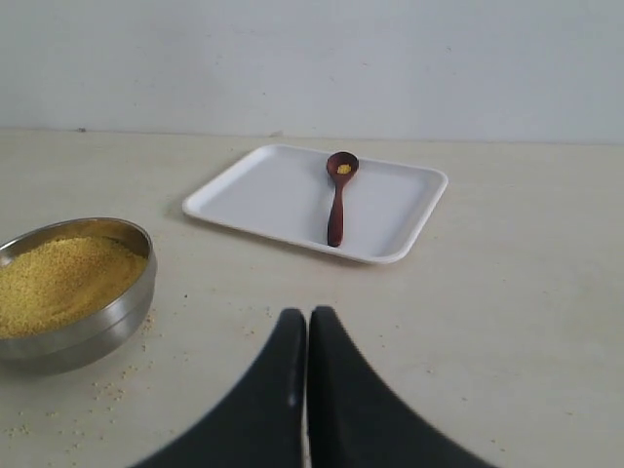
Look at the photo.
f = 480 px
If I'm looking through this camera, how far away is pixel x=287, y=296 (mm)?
about 412 millimetres
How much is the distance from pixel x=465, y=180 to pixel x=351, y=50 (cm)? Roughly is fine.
about 22 centimetres
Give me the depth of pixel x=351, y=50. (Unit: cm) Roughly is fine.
about 62 centimetres
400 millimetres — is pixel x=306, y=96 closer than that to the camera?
no
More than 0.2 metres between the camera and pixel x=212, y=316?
yes
